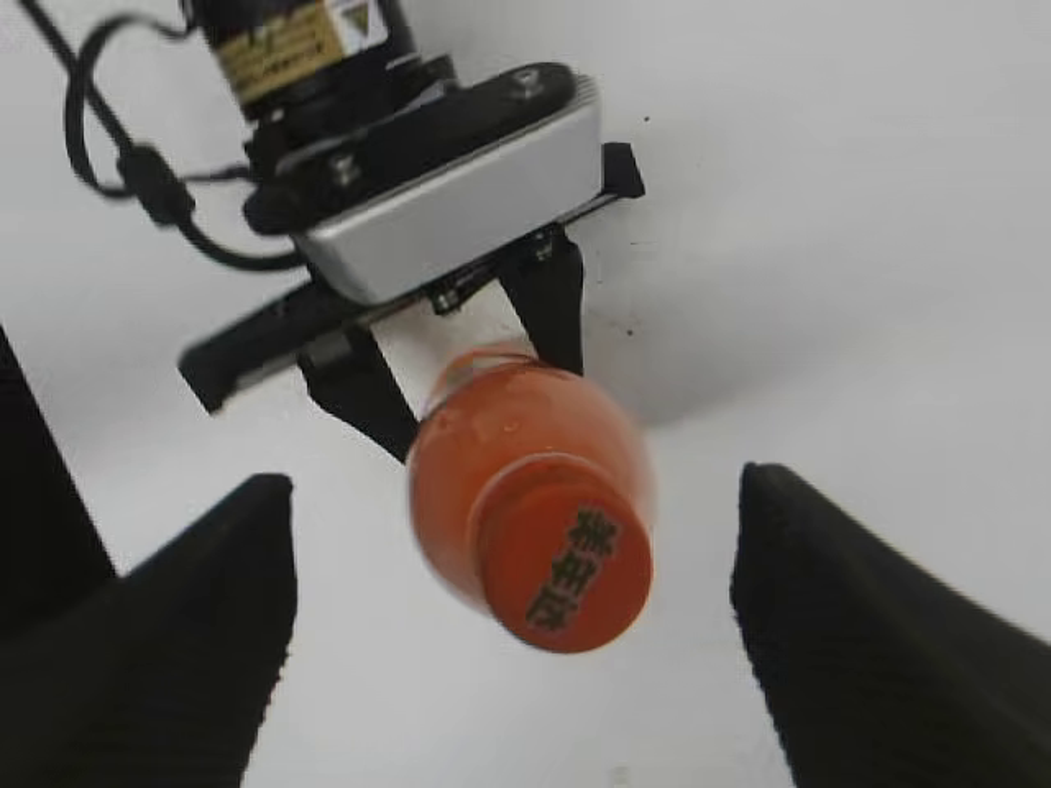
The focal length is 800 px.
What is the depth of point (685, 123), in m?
0.38
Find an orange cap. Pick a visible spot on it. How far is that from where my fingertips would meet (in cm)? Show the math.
Where the fingertips would meet: at (521, 532), depth ~ 12.1 cm
Orange cap: at (564, 545), depth ~ 13.4 cm
Ahead = object depth - fingertip depth = 13.4 - 12.1 = 1.3 cm
Right of the fingertips ~ 0.7 cm
Down from the fingertips ~ 0.5 cm
Total distance = sqrt(ahead**2 + right**2 + down**2) = sqrt(1.3**2 + 0.7**2 + 0.5**2) = 1.6 cm
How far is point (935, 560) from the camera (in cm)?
39.0
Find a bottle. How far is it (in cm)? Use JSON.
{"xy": [531, 480], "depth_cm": 14.0}
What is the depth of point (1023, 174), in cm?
39.1
